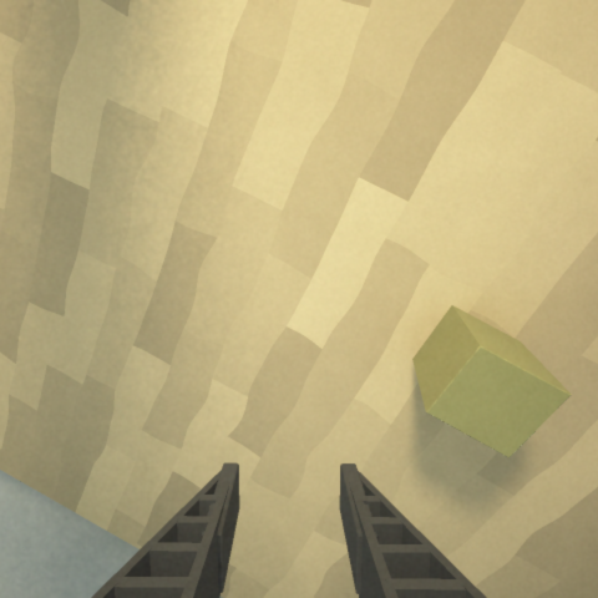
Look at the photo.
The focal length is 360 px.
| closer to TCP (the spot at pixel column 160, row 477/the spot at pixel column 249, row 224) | the spot at pixel column 249, row 224 |
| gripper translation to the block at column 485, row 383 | right: 10.5 cm / up: 2.5 cm / forward: 5.1 cm |
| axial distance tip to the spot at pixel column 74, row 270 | 17.3 cm |
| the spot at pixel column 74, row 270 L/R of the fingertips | left |
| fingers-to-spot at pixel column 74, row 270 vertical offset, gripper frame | up: 7.9 cm |
